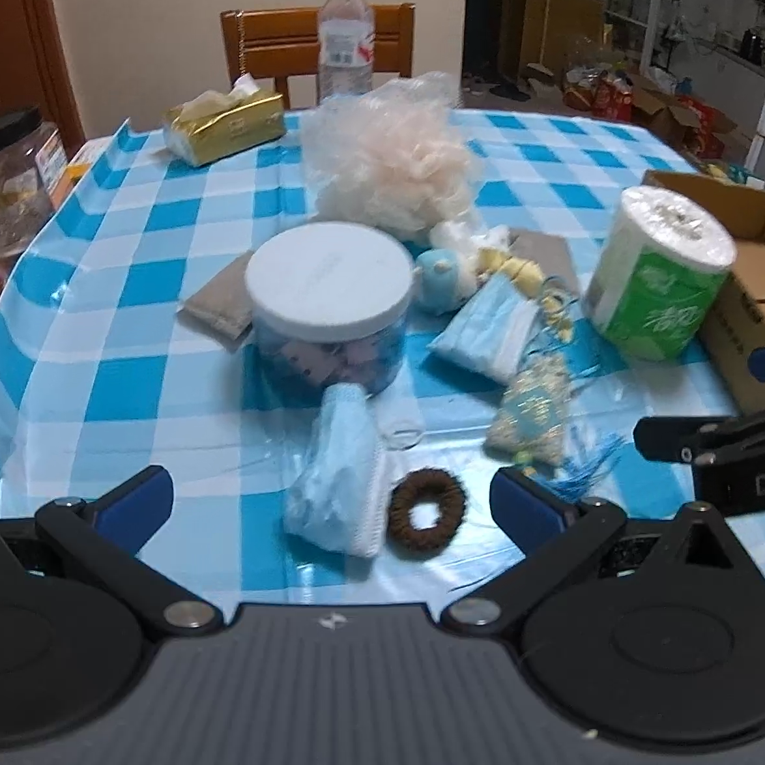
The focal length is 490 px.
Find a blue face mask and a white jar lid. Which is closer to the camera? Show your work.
Blue face mask: at (335, 504), depth: about 22.3 cm
White jar lid: at (331, 281), depth: about 27.2 cm
Comparison: 22.3 < 27.2
Closer: blue face mask
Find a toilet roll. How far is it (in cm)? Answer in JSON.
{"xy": [664, 263], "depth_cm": 25.9}
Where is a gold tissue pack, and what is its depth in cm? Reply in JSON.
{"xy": [216, 125], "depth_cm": 51.4}
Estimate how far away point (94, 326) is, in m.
0.355
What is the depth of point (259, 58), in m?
0.839
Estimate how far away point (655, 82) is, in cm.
258.8
